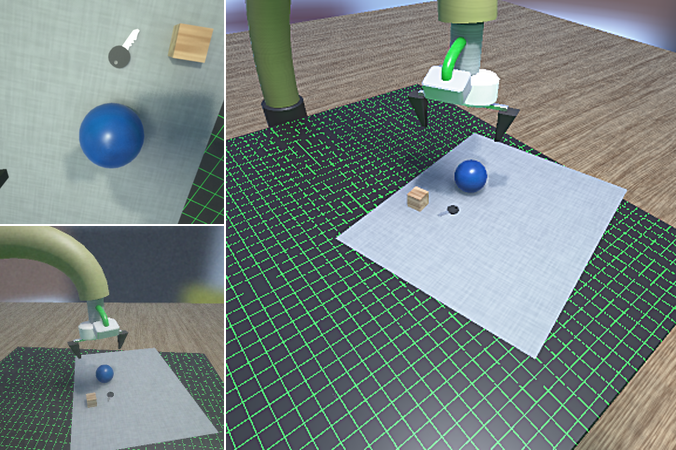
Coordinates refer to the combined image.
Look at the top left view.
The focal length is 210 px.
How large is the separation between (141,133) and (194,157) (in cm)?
8.3

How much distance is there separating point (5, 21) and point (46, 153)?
0.432 feet

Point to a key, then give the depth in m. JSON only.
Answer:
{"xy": [122, 52], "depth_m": 0.191}

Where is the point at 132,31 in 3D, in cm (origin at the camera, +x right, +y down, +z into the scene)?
(1.8, -7.0, 18.6)

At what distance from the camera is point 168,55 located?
18.9cm

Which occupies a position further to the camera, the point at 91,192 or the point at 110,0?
the point at 91,192

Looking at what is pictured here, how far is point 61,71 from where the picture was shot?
204mm

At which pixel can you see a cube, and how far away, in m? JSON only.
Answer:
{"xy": [190, 42], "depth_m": 0.162}

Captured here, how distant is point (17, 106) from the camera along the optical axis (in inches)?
8.62

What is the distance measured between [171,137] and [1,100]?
0.174 m

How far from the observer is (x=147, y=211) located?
24.6 centimetres

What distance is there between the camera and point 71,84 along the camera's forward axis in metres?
0.207

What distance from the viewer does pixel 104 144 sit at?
16.1 cm

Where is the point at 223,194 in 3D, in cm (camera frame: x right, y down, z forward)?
(12.4, 9.2, 23.2)

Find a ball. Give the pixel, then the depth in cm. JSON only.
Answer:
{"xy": [111, 135], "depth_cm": 16.1}

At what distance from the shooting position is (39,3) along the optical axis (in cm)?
18.7

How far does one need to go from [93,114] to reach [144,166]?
0.094 meters

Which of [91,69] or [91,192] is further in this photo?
[91,192]

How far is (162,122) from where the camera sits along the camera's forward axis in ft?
0.694
